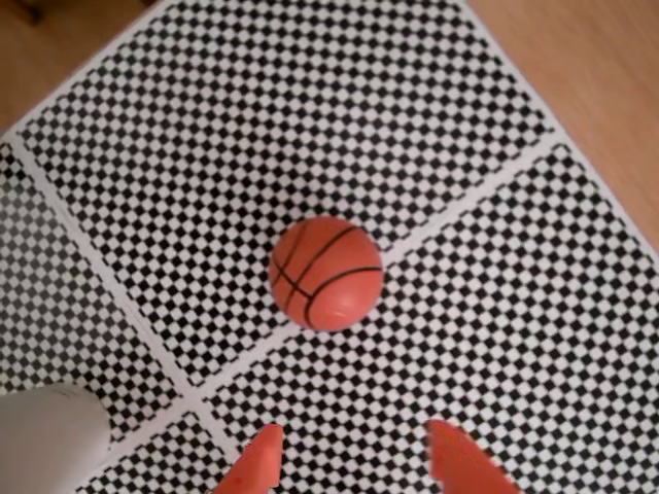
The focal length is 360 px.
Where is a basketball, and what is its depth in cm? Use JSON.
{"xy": [326, 271], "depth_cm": 17.0}
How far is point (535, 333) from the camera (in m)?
0.222
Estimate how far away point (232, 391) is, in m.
0.231
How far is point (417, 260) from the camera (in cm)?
22.1
